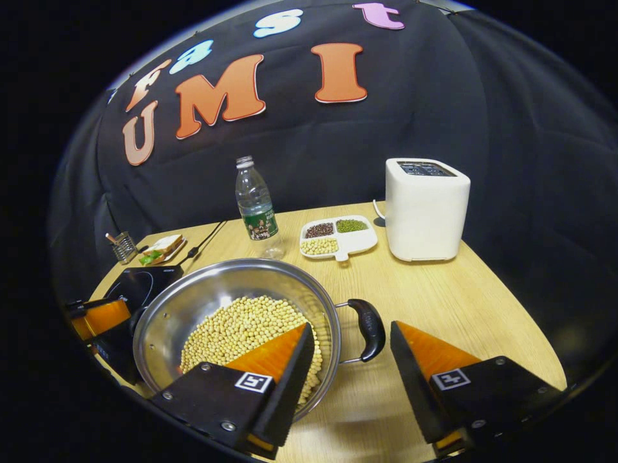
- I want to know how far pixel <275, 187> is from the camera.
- Around 632 mm.
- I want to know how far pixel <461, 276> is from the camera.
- Around 236 mm.
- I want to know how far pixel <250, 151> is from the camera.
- Around 577 mm.
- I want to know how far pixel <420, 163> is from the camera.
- Around 334 mm.
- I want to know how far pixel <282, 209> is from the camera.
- Around 670 mm.
